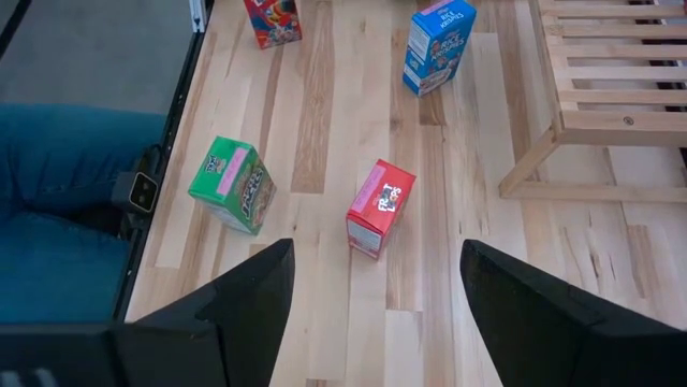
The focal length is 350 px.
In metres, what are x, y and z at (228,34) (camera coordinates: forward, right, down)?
(0.603, -0.209, -0.283)

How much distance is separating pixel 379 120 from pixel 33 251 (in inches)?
20.55

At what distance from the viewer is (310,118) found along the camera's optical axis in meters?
0.528

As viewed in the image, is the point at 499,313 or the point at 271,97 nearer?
the point at 499,313

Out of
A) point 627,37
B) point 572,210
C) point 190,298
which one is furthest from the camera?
point 572,210

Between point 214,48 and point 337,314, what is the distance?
0.485 m

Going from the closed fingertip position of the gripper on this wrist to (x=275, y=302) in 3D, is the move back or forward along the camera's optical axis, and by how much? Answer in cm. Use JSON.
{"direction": "back", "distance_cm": 2.4}

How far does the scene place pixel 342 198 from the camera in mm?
475

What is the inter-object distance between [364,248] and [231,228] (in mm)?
183

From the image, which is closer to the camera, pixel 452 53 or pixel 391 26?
pixel 452 53

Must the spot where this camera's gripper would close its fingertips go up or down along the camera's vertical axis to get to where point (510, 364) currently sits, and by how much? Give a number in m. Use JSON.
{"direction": "down", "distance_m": 0.020}

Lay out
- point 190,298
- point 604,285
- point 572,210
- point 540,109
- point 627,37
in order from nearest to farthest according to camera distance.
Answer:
point 190,298 → point 627,37 → point 604,285 → point 572,210 → point 540,109

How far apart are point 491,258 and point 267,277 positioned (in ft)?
0.184

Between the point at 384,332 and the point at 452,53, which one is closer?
the point at 384,332

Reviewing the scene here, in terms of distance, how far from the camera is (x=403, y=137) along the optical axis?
20.09 inches

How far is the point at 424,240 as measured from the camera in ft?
1.470

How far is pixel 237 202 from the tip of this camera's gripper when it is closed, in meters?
0.303

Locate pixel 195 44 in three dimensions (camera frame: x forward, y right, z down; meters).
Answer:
(0.597, -0.263, -0.264)

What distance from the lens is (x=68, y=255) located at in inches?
18.22

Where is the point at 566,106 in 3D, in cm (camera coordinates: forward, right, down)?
(32.0, 20.5, -8.4)

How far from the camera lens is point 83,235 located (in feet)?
1.551

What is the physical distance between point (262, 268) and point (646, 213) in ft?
1.817

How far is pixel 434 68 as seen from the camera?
1.589 ft

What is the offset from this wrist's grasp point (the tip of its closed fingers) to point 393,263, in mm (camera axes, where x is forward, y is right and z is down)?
(328, 48, 67)

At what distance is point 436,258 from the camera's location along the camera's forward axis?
43.8 cm

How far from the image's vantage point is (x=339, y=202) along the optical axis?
1.550 ft

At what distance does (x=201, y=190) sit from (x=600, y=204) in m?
0.501
